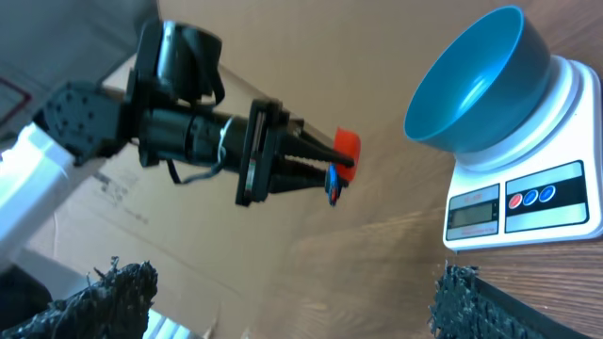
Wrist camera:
which way do i move the gripper sideways to line up with the bright blue bowl at (x=495, y=43)? right
which way from the white scale at (x=524, y=193) are the jaws in the image, right or left? left
Judging by the image, which way, down or up, should the white scale at (x=524, y=193) go to reach the bright blue bowl at (x=495, y=43)? up
Would going 40 cm forward take the gripper's fingertips beyond the white scale at (x=524, y=193)? (Y/N) Y
